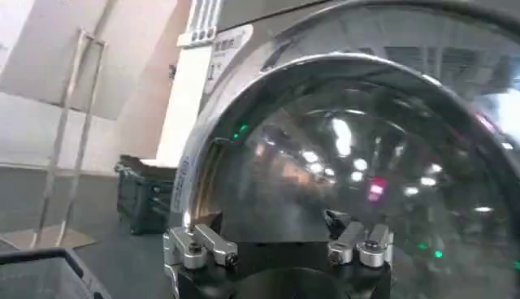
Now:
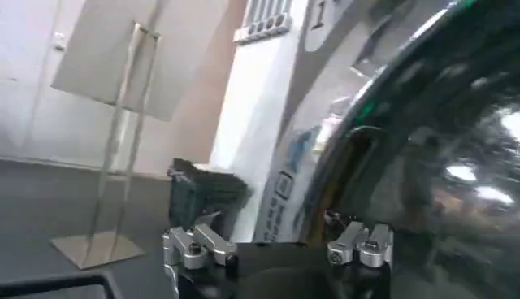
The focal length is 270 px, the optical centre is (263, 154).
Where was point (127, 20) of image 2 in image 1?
[74, 26]
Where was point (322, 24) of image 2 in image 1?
[211, 76]
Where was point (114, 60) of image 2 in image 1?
[61, 65]
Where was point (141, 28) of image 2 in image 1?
[87, 36]
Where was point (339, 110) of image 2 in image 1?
[204, 129]
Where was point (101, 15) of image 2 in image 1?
[46, 23]
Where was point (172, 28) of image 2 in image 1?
[117, 35]
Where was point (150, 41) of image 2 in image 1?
[96, 48]
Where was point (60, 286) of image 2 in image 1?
[26, 258]
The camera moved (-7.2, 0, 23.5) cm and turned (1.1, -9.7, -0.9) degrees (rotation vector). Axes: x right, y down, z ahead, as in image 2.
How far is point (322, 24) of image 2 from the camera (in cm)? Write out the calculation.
In image 1: (211, 76)
Lens distortion: small
Without the rotation = (211, 76) rotated by (-1.1, 9.7, 0.9) degrees = (259, 82)
Parallax in x = 259 − 322 = -63 px
Pixels from centre = 259 − 263 = -4 px
Depth = (focal length × move right − pixels from centre × move ahead) ÷ parallax = (270 × (-7.2) − (-4) × 23.5) ÷ (-63) = (-1944 − (-94)) ÷ (-63) = -1850 ÷ (-63) = 29.4 cm
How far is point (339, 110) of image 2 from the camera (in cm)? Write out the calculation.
In image 1: (204, 129)
Lens distortion: small
Without the rotation = (204, 129) rotated by (-1.1, 9.7, 0.9) degrees = (251, 134)
Parallax in x = 251 − 339 = -88 px
Pixels from centre = 251 − 263 = -12 px
Depth = (focal length × move right − pixels from centre × move ahead) ÷ parallax = (270 × (-7.2) − (-12) × 23.5) ÷ (-88) = (-1944 − (-282)) ÷ (-88) = -1662 ÷ (-88) = 18.9 cm
